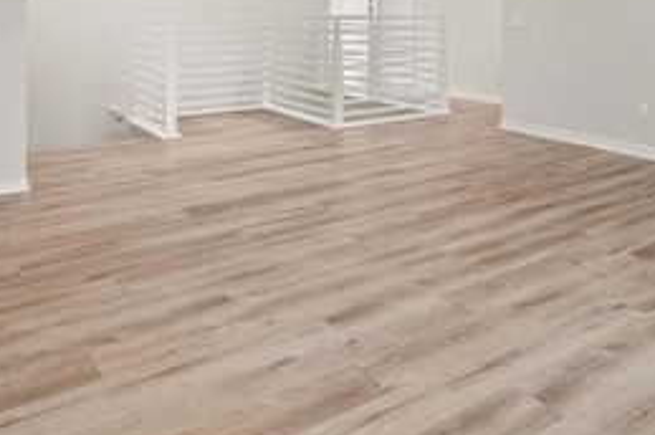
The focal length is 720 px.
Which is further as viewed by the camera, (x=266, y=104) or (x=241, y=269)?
(x=266, y=104)

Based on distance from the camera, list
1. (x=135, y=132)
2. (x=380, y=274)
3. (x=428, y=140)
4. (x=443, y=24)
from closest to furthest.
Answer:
(x=380, y=274) → (x=428, y=140) → (x=443, y=24) → (x=135, y=132)

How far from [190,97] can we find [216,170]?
4.18m

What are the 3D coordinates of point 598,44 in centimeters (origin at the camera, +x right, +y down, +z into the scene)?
(239, -154, 593)

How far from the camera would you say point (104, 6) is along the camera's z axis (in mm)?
9547

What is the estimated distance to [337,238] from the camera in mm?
3980

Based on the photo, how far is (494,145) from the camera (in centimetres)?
634

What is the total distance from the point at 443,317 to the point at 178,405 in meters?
1.01

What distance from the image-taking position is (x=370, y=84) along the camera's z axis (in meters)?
8.52

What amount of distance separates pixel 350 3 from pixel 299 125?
4002mm

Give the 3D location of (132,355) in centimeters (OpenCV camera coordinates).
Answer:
(-63, 46, 282)

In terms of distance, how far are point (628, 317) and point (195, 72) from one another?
8198 millimetres

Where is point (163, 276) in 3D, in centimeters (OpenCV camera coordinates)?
(-70, 25, 359)

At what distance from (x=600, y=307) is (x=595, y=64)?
3821 millimetres

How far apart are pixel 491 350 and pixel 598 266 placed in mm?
1011

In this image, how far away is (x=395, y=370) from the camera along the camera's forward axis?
250cm

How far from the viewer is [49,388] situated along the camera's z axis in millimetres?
2640

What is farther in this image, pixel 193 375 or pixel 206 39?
pixel 206 39

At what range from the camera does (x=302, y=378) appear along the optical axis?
2525 millimetres

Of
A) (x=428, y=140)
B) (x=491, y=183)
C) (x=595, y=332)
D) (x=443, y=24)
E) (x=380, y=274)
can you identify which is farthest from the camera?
(x=443, y=24)

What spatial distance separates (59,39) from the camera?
31.0 ft

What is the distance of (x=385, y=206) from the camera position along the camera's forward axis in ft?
14.9

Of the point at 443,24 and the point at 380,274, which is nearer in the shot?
the point at 380,274
